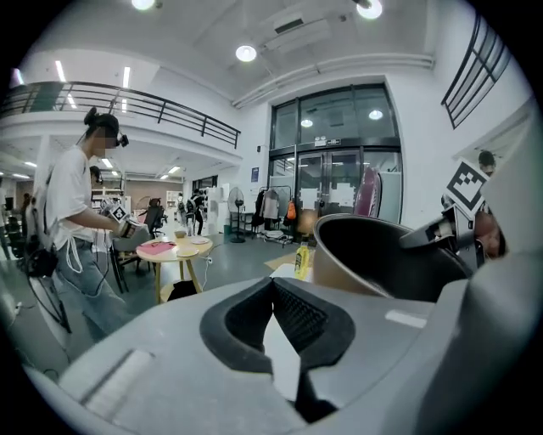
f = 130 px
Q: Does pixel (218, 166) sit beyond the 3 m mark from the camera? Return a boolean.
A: true
